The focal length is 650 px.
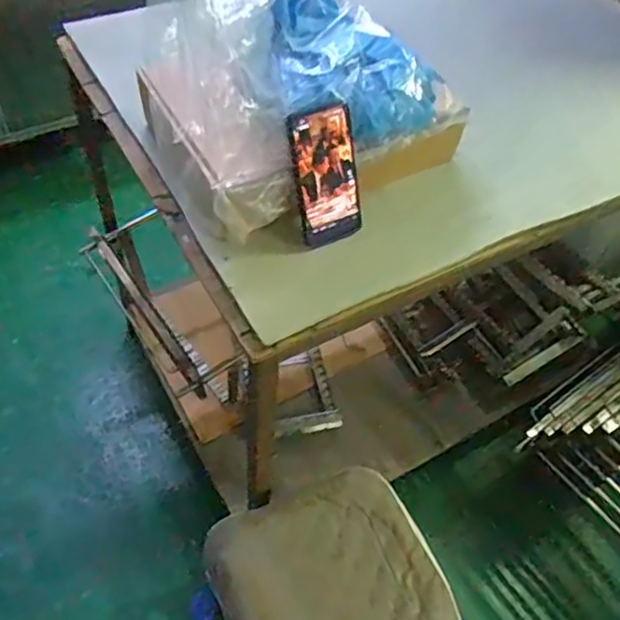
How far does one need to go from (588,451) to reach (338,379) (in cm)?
53.7

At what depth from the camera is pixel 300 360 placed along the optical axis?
4.844 feet

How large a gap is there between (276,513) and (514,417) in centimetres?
74.8

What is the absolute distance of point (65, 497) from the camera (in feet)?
4.560

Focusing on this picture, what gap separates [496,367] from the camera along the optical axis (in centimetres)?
152.3

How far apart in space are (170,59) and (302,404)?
3.032ft

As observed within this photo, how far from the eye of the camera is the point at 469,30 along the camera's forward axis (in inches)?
59.89

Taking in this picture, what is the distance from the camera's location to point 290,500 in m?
0.988

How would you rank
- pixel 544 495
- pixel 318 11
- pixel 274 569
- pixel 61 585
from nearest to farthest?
pixel 318 11 → pixel 274 569 → pixel 61 585 → pixel 544 495

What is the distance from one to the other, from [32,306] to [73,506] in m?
0.468

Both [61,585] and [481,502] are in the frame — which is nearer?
[61,585]

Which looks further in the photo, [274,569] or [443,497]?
[443,497]

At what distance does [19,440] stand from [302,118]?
1094 mm

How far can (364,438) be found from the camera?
57.41 inches

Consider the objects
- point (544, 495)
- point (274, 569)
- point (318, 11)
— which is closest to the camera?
point (318, 11)

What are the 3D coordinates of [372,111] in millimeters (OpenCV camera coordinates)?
(72, -230, 756)

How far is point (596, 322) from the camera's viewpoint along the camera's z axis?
1484 mm

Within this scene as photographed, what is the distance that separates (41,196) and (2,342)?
349 millimetres

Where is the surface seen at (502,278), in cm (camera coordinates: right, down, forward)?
(45.5, -7.4, 153.9)

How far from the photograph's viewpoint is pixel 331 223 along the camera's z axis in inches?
31.24

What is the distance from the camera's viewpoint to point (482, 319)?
1.535 meters

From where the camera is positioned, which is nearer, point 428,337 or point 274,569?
point 274,569

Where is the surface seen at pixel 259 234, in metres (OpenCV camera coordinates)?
(-0.060, -0.088, 0.767)
